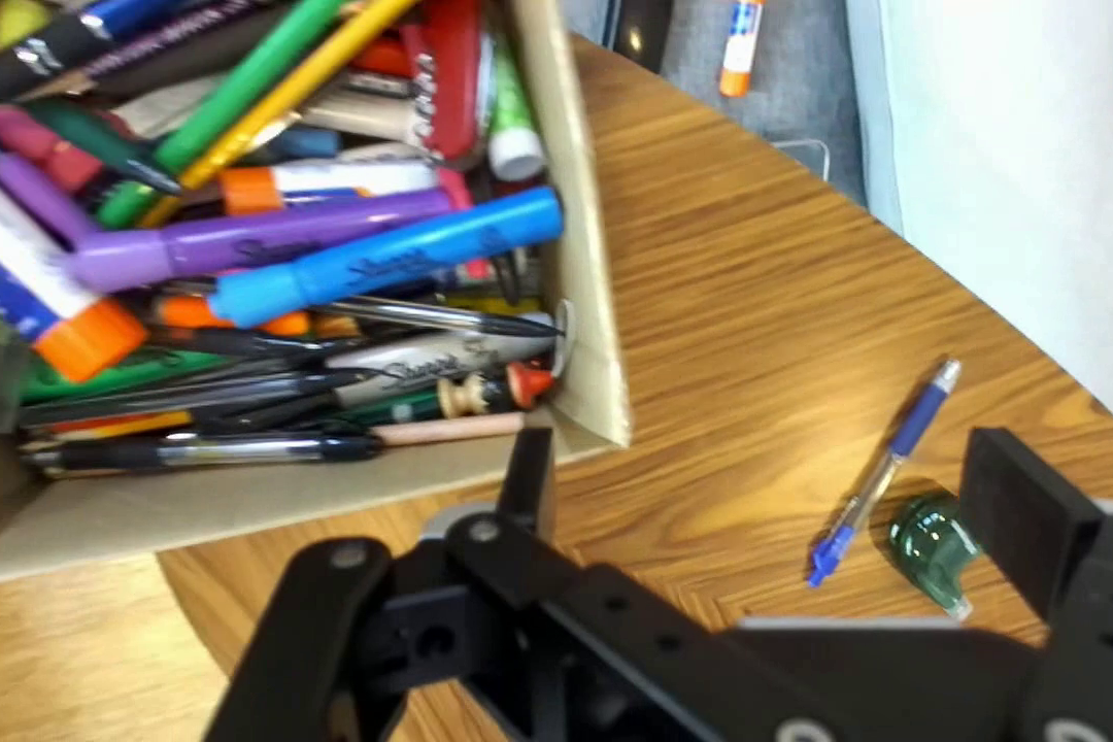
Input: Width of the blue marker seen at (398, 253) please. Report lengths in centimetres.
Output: About 1.8 centimetres, judging by the image.
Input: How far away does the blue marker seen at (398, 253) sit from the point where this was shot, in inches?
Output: The blue marker seen at (398, 253) sits about 10.2 inches away.
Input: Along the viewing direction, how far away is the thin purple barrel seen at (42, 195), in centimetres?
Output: Estimated at 24.0 centimetres.
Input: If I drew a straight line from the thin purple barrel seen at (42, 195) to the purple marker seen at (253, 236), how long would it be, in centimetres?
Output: They're about 6.4 centimetres apart.
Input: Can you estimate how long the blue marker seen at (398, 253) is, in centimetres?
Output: It's 12.2 centimetres long.
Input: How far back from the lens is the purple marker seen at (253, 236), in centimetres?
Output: That's 25.0 centimetres.
